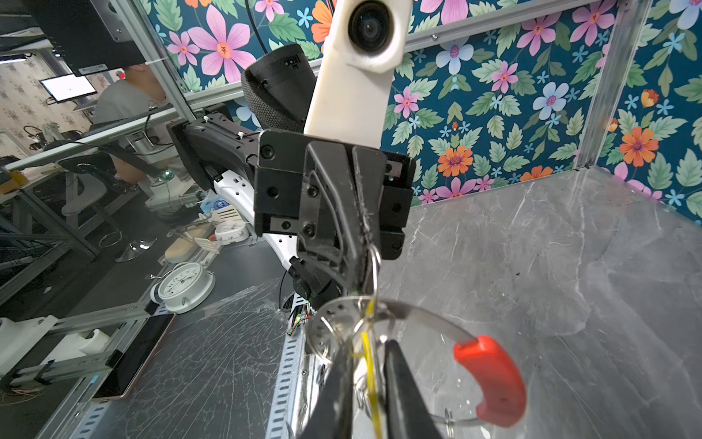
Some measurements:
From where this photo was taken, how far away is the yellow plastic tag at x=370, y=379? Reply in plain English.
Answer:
Seen from the camera, the yellow plastic tag at x=370, y=379 lies at a depth of 82 millimetres.
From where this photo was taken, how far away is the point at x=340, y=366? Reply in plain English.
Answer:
Seen from the camera, the point at x=340, y=366 lies at a depth of 77 millimetres.
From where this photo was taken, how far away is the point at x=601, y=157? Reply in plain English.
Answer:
Seen from the camera, the point at x=601, y=157 lies at a depth of 700 millimetres.
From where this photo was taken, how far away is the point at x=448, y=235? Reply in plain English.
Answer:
Seen from the camera, the point at x=448, y=235 lies at a depth of 611 millimetres.
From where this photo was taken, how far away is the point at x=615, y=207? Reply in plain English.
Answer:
Seen from the camera, the point at x=615, y=207 lies at a depth of 565 millimetres.
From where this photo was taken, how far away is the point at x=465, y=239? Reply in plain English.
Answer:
Seen from the camera, the point at x=465, y=239 lies at a depth of 588 millimetres.
